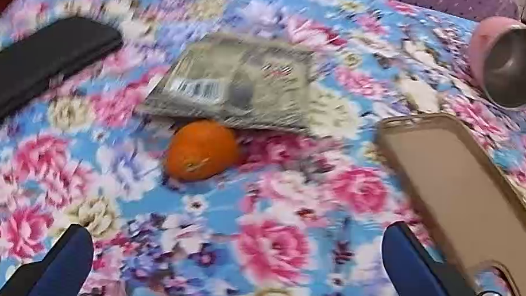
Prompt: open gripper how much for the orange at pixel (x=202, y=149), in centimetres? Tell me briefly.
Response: Width-wise, the orange at pixel (x=202, y=149) comes in at 4.0 cm.

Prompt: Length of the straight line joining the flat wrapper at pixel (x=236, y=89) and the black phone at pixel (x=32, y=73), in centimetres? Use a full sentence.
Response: In the real scene, the flat wrapper at pixel (x=236, y=89) and the black phone at pixel (x=32, y=73) are separated by 15.2 cm, point to point.

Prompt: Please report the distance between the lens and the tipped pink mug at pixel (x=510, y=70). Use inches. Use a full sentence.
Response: The tipped pink mug at pixel (x=510, y=70) appears at a camera distance of 10.5 in.

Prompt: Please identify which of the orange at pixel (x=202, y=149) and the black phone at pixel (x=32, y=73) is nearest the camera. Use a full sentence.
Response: Comparing the orange at pixel (x=202, y=149) and the black phone at pixel (x=32, y=73), the smaller distance from the camera belongs to the orange.

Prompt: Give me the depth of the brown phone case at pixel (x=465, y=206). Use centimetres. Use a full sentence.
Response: The brown phone case at pixel (x=465, y=206) is at a depth of 16.9 cm.

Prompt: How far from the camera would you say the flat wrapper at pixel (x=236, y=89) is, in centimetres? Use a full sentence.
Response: Looking through the camera, the flat wrapper at pixel (x=236, y=89) is about 21.5 cm away.

